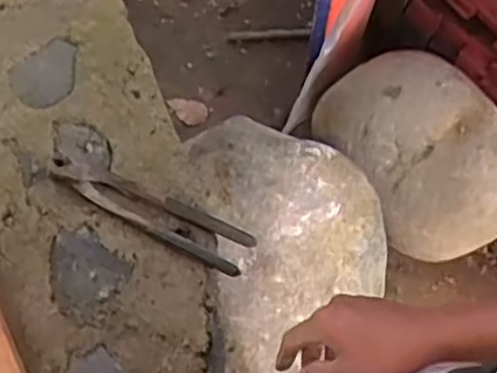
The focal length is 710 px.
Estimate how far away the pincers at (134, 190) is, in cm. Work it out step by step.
Endpoints: (49, 172), (237, 266)
Real span: about 21.2 cm
Apparent span = sqrt((237 - 49)^2 + (266 - 172)^2) = 210 px
Distance from the camera = focal length * real span / apparent span = 710 * 21.2 / 210 = 71.7 cm
